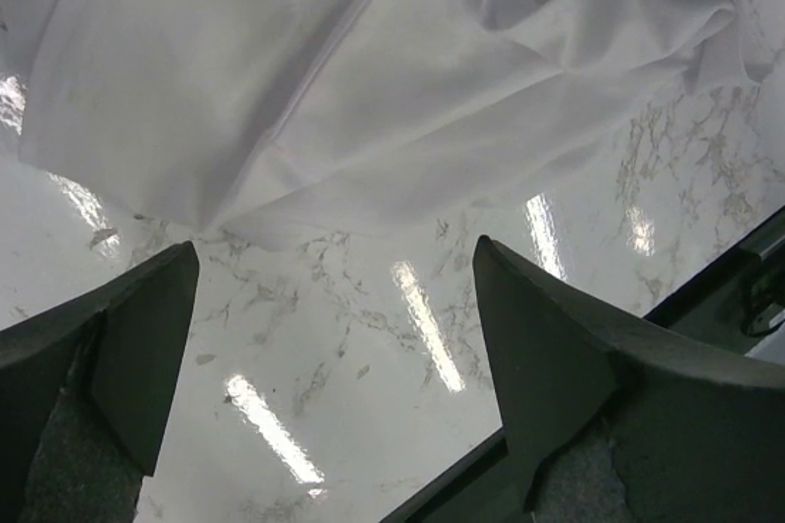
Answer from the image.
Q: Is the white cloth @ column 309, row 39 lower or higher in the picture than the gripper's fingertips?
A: The white cloth @ column 309, row 39 is higher in the picture.
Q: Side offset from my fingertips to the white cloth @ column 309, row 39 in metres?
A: To be in line with the white cloth @ column 309, row 39, the fingertips should slide 0.012 metres to the left.
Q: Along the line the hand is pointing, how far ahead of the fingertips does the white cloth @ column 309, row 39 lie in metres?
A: Along the tool axis, the white cloth @ column 309, row 39 sits beyond the tool tip by 0.137 metres.
